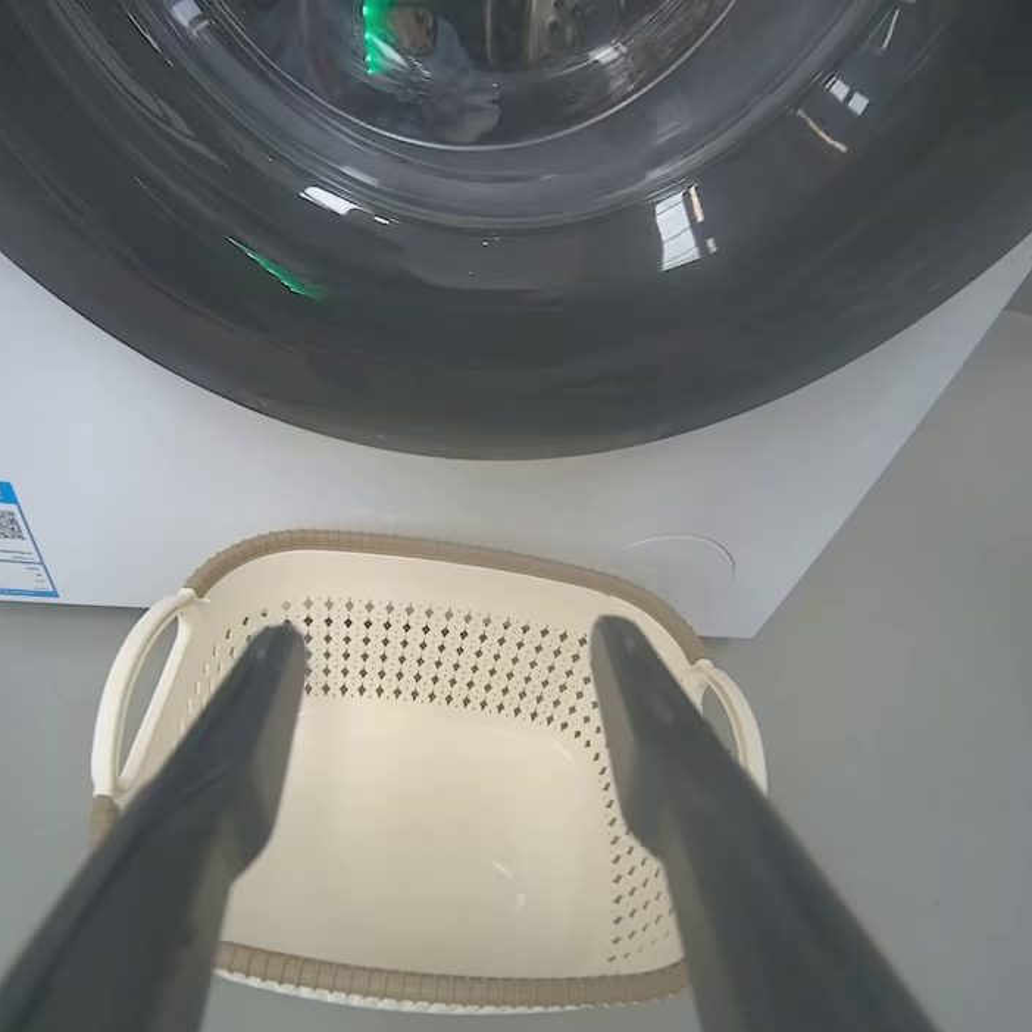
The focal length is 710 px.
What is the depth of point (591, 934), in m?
0.385
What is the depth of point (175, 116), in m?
0.265
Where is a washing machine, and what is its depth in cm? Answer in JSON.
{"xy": [531, 277], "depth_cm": 30.0}
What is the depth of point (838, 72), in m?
0.257
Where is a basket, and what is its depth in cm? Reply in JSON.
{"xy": [452, 887], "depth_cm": 40.2}
